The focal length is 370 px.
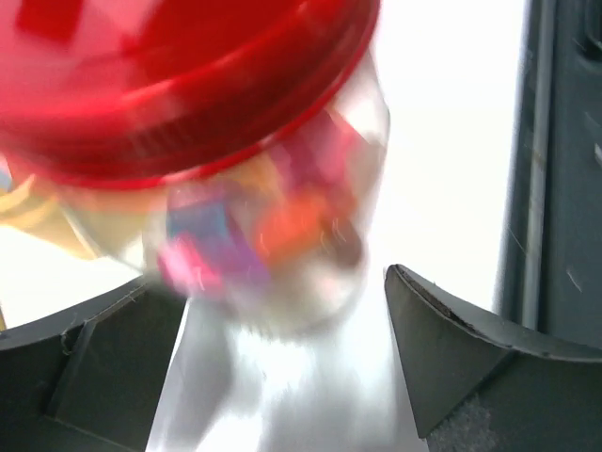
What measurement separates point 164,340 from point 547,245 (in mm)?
158

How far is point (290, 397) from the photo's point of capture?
0.142 meters

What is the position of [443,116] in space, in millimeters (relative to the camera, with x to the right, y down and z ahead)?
(72, -56, 182)

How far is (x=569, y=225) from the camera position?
0.514 feet

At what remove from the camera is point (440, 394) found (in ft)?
0.308

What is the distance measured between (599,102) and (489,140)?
5.9 centimetres

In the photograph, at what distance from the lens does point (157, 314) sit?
4.76 inches

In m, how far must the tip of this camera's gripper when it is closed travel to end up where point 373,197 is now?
0.055

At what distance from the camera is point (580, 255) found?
0.151 m

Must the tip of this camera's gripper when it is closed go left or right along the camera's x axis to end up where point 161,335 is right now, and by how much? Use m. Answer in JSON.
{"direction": "left", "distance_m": 0.041}

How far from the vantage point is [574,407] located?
5.2 centimetres

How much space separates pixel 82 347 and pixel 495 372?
0.084 m

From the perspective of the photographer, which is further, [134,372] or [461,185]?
[461,185]

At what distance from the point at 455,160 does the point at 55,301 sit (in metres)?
0.196

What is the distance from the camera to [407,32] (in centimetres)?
20.6

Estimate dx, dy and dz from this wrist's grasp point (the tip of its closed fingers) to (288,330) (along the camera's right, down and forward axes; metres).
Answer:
(0.001, 0.024, 0.002)

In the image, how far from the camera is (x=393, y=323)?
14.3 centimetres

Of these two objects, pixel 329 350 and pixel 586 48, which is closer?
pixel 329 350

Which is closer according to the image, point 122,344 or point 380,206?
point 122,344

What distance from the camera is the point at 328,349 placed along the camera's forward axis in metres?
0.147

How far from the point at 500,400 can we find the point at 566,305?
0.346ft

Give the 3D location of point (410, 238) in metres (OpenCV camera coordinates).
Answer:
(0.048, 0.004, 0.161)

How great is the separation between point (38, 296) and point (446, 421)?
0.177m

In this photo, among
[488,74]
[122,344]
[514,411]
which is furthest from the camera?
[488,74]

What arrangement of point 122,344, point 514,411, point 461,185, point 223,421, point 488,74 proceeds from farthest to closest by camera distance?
point 488,74, point 461,185, point 223,421, point 122,344, point 514,411

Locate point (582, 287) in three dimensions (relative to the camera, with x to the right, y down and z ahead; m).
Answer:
(0.114, 0.023, 0.146)

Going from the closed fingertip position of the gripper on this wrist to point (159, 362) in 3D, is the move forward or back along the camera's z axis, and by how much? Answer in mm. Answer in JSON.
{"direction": "back", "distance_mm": 27}
